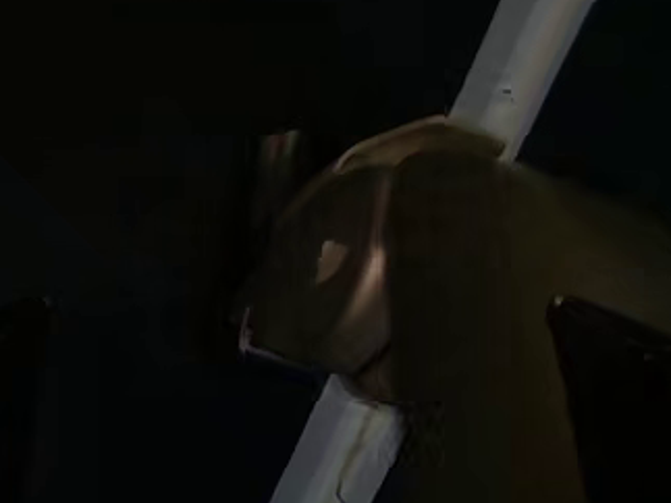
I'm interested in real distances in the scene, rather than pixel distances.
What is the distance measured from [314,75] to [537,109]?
7.17 inches

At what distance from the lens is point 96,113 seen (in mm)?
590

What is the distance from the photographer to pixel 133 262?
625mm

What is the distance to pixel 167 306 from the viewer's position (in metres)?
0.640

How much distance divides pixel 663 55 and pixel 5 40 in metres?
0.503

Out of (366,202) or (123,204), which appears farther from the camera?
(123,204)

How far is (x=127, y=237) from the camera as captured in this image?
2.029 ft

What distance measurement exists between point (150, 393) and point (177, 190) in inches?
6.41

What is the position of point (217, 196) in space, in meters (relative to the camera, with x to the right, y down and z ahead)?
(-0.089, -0.041, 0.631)

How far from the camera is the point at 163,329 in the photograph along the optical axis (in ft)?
2.112

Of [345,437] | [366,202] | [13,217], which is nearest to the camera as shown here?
[366,202]

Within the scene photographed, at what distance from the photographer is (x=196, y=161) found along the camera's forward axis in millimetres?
619

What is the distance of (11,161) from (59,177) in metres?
0.035

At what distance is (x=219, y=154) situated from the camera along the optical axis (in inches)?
24.53

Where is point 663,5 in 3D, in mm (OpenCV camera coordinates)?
(254, -192, 684)

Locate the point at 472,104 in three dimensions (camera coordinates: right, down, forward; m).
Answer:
(0.105, -0.114, 0.668)

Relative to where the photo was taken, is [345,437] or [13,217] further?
[345,437]

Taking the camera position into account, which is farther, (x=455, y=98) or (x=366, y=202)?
(x=455, y=98)

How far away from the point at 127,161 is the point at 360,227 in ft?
1.182

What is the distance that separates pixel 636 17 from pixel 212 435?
46.8 centimetres

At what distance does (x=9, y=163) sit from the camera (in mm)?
582

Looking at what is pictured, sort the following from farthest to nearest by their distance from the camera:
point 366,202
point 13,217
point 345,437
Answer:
point 345,437
point 13,217
point 366,202

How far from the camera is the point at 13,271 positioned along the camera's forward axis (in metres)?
0.600
